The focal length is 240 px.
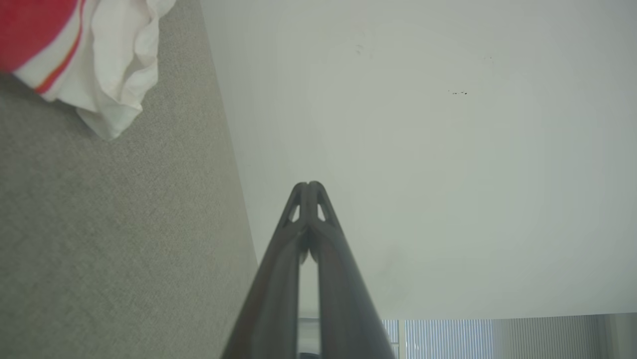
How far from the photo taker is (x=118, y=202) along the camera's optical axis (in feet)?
0.523

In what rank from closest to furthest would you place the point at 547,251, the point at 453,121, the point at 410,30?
the point at 410,30
the point at 453,121
the point at 547,251

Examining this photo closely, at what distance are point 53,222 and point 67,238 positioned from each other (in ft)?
0.040

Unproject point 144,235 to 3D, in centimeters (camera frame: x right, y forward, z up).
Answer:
(-13.1, 18.2, -4.8)

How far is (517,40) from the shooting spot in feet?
1.636

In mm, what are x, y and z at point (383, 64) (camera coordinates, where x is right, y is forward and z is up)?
(148, 535, 240)

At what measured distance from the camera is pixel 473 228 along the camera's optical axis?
806mm

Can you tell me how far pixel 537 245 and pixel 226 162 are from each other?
1091 mm

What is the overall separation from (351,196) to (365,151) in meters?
0.158

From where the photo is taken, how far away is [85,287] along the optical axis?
0.449 ft

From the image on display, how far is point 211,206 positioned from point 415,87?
0.509m

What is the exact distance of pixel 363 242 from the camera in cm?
86.1

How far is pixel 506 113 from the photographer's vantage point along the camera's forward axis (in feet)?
1.934

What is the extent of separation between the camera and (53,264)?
119mm

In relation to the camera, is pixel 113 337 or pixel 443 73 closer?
pixel 113 337

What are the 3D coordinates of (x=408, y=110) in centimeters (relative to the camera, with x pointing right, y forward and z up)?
(22.5, 59.4, 15.1)

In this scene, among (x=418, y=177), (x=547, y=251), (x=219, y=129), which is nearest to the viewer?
(x=219, y=129)

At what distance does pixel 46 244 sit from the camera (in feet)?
0.380

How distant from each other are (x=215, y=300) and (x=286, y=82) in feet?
1.494

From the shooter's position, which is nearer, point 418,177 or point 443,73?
point 443,73

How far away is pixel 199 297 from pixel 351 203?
553 millimetres

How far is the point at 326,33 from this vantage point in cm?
50.4

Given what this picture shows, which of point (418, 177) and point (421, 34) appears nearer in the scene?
point (421, 34)
